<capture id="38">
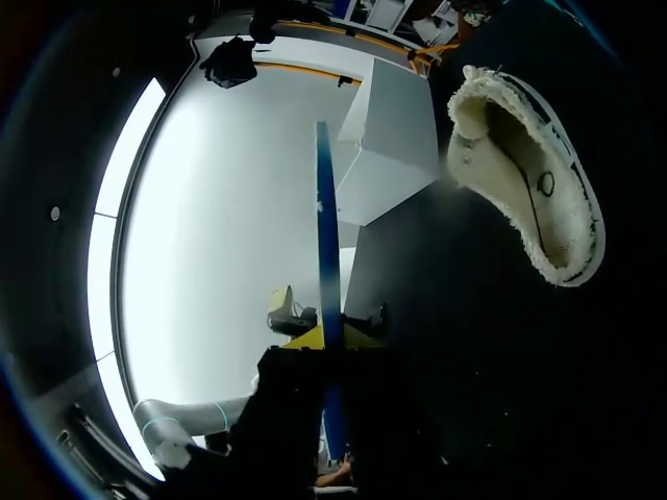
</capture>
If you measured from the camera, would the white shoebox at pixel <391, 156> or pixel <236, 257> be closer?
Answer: The white shoebox at pixel <391, 156>.
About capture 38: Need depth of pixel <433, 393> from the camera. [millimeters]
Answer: About 225 millimeters.
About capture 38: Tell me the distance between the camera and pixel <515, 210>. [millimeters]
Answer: About 126 millimeters.
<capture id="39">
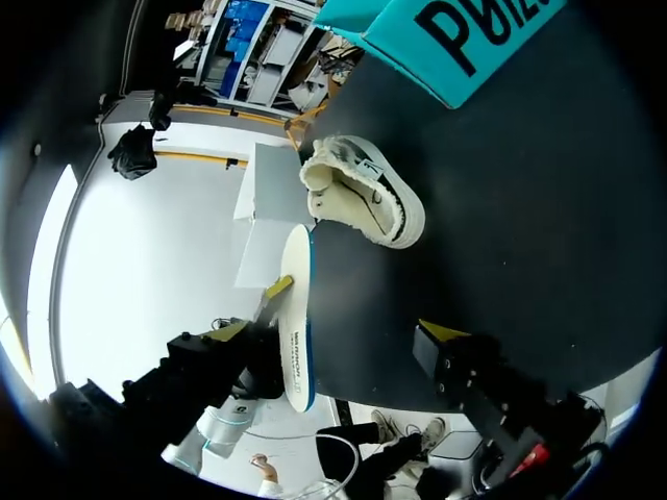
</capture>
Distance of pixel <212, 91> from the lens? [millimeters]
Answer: About 1646 millimeters.
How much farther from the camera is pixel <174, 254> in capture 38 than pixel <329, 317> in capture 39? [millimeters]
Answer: 868 millimeters.
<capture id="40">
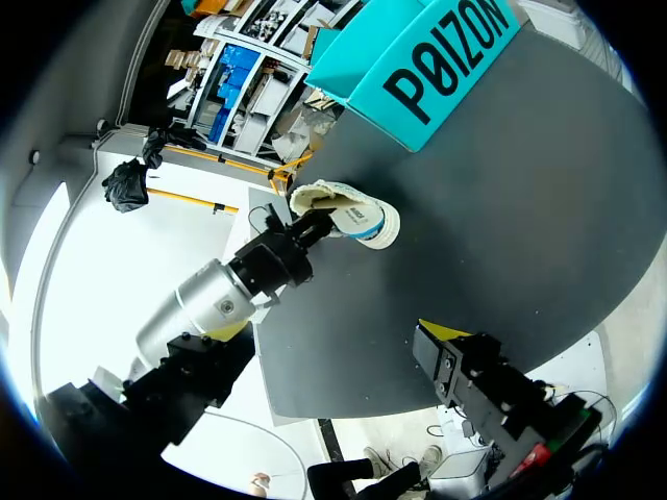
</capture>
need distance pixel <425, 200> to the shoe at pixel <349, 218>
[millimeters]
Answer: About 118 millimeters.
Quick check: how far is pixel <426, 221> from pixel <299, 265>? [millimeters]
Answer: About 186 millimeters.
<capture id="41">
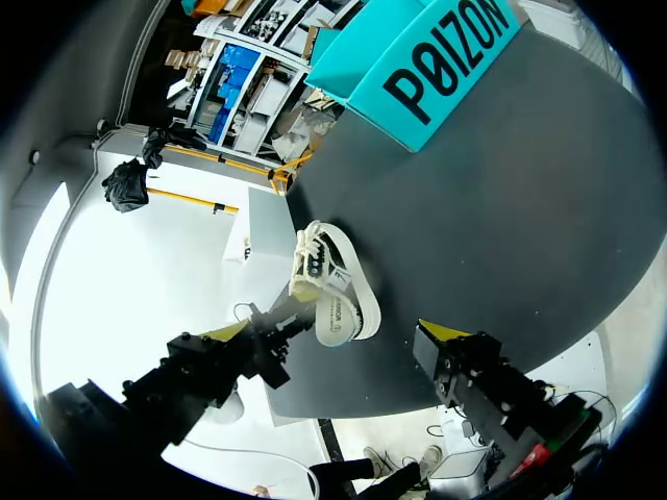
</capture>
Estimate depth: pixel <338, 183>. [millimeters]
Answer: About 488 millimeters.
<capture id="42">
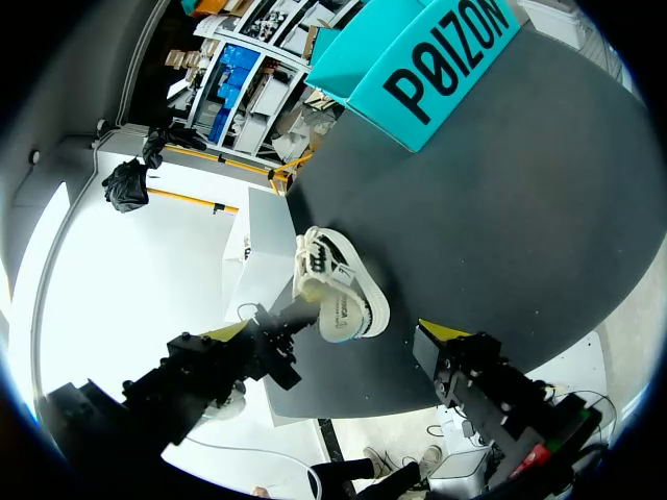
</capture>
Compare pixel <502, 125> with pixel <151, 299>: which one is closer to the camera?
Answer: Pixel <502, 125>.
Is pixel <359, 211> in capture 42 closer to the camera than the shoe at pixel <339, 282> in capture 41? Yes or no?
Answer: No.
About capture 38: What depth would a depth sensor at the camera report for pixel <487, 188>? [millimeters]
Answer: About 144 millimeters.
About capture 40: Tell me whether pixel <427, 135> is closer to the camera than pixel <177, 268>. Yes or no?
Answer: Yes.
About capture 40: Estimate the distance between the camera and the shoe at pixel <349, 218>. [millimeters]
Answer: About 327 millimeters.
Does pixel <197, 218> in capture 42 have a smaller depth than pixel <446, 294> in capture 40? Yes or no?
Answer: No.
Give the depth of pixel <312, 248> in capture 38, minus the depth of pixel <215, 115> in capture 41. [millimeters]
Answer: -507 millimeters.
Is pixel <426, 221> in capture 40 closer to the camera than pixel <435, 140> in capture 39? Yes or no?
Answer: No.
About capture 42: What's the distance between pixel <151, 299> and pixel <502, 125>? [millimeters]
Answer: About 1886 millimeters.
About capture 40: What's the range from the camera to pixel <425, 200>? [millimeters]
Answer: About 300 millimeters.
